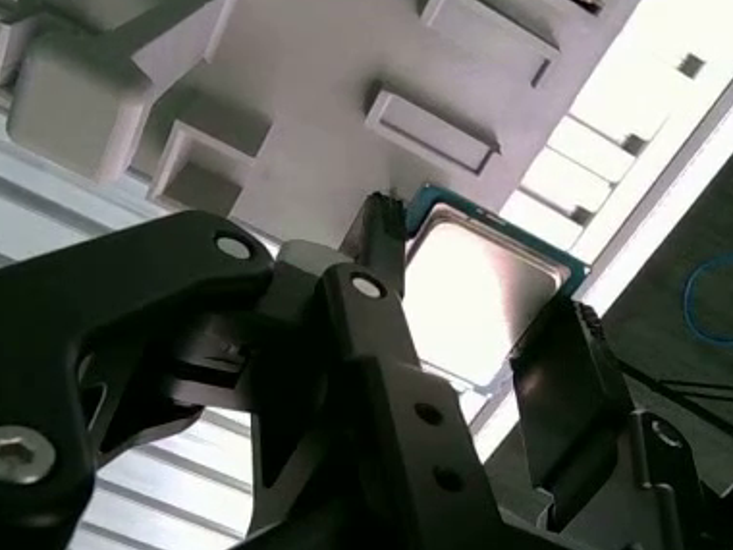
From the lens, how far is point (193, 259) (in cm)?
10.4

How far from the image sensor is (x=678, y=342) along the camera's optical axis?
1.372 meters

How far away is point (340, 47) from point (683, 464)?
25.2 cm

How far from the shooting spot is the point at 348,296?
0.109 m

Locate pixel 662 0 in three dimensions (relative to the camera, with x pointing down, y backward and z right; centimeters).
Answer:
(-11.1, -31.1, 12.1)

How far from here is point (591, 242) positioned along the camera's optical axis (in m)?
0.363

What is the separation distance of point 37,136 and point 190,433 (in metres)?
0.264

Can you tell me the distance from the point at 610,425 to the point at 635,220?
25.2 centimetres

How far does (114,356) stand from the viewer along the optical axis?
92mm

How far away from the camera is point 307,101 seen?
13.13 inches

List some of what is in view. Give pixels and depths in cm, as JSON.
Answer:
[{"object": "cpu", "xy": [479, 288], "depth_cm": 15.8}, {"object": "tray", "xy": [288, 35], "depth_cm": 32.1}]

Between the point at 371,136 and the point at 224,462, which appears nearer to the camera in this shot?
the point at 371,136

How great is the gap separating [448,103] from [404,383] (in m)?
0.255

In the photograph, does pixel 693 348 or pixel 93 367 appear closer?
pixel 93 367

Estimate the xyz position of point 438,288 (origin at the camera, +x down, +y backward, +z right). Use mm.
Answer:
(3, -158, 15)

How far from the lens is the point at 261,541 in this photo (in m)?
0.072

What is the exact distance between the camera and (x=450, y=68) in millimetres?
322
